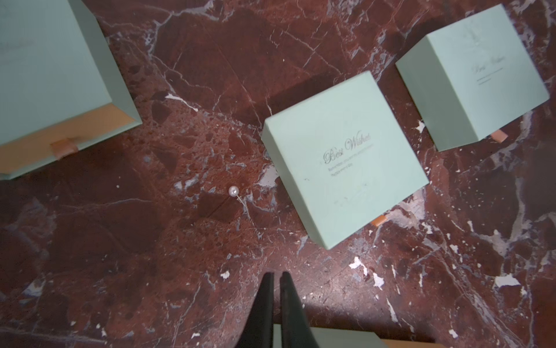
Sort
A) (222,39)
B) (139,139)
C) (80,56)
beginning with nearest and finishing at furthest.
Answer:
1. (80,56)
2. (139,139)
3. (222,39)

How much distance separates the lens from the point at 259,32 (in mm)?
177

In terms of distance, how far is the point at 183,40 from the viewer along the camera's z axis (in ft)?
0.54

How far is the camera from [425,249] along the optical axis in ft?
0.58

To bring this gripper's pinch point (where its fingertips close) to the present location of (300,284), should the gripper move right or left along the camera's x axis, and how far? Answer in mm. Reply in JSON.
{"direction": "right", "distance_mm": 19}

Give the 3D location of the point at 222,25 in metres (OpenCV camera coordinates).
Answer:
(-0.048, -0.122, 0.172)

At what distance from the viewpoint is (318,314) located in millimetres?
154

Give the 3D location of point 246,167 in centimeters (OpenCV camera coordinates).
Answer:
(-2.5, -0.4, 16.0)

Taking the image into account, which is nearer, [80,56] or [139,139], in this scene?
[80,56]

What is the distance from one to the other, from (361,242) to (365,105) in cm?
10.4

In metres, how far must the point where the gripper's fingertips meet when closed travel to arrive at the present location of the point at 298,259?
0.07

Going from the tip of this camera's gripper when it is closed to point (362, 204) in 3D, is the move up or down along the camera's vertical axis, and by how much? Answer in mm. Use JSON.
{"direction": "up", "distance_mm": 30}

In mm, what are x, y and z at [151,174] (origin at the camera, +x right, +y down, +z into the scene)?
(-95, 1, 149)

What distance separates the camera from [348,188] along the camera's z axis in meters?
0.13

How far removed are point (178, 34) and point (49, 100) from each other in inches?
3.96

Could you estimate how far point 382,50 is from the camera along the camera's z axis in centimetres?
19.5

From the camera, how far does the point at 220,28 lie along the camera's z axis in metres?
0.17

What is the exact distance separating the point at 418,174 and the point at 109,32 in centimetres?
26.1

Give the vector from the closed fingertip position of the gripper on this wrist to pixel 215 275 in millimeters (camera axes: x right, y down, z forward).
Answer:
(-47, 21, 52)

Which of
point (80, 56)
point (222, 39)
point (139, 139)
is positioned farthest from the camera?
point (222, 39)

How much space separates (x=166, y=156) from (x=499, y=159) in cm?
32.0

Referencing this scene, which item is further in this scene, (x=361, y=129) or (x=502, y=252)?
(x=502, y=252)

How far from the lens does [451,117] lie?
0.17 meters

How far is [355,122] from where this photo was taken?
141 mm

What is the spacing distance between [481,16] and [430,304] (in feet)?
0.79

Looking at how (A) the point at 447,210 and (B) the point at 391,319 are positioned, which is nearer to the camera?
(B) the point at 391,319

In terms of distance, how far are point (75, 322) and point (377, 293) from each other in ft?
0.73
